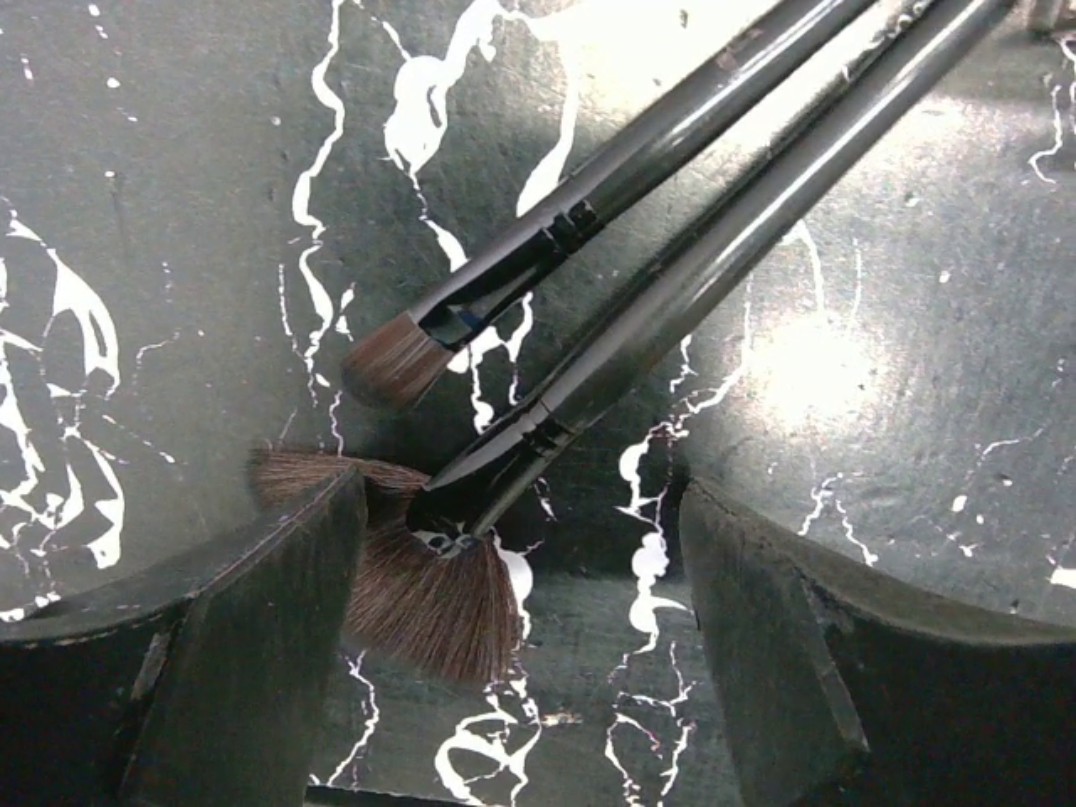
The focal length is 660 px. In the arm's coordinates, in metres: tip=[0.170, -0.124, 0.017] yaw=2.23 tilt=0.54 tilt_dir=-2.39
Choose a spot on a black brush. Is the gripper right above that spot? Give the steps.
Black brush: at (454, 513)
Where the gripper would land: (517, 491)
Error right in the picture ≈ -0.014 m
Error up in the picture ≈ -0.005 m
Picture right, in the arm's axes = (cos(yaw), sin(yaw)) = (cos(2.23), sin(2.23)) = (-0.612, 0.790)
Picture up, in the arm's axes = (-sin(yaw), cos(yaw)) = (-0.790, -0.612)
Move = error right * picture right + error up * picture up = -0.014 * (-0.612, 0.790) + (-0.005) * (-0.790, -0.612) = (0.013, -0.008) m
Target = tip + move = (0.170, -0.124) + (0.013, -0.008) = (0.183, -0.132) m
Distance to move = sqrt(0.013^2 + (-0.008)^2) = 0.015 m
Lined up (within 0.02 m)? 0.015 < 0.02, so yes
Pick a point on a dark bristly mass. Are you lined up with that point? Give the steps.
Dark bristly mass: at (397, 362)
Where the gripper would land: (517, 491)
Error right in the picture ≈ -0.027 m
Error up in the picture ≈ 0.029 m
Picture right, in the arm's axes = (cos(yaw), sin(yaw)) = (cos(2.23), sin(2.23)) = (-0.612, 0.790)
Picture up, in the arm's axes = (-sin(yaw), cos(yaw)) = (-0.790, -0.612)
Move = error right * picture right + error up * picture up = -0.027 * (-0.612, 0.790) + 0.029 * (-0.790, -0.612) = (-0.006, -0.039) m
Target = tip + move = (0.170, -0.124) + (-0.006, -0.039) = (0.164, -0.163) m
Distance to move = sqrt((-0.006)^2 + (-0.039)^2) = 0.039 m
Lined up (within 0.02 m)? 0.039 >= 0.02, so no
